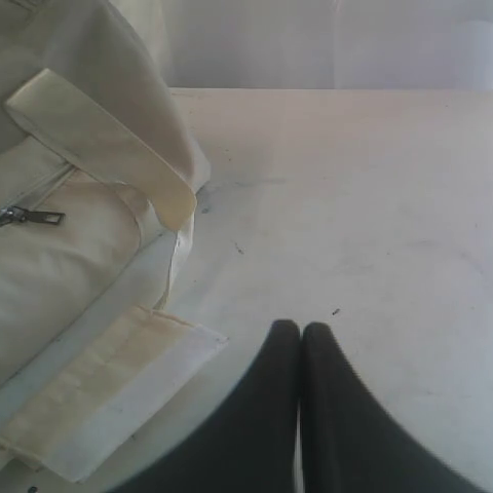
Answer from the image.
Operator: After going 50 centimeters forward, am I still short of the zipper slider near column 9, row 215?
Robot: no
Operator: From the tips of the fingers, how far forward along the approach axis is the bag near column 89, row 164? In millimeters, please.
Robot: Something like 261 millimeters.
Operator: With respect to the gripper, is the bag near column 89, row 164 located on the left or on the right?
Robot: Left for the bag near column 89, row 164.
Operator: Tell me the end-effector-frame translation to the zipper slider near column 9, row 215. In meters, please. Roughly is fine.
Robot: Move the gripper 0.18 meters left, 0.04 meters down and 0.21 meters forward.
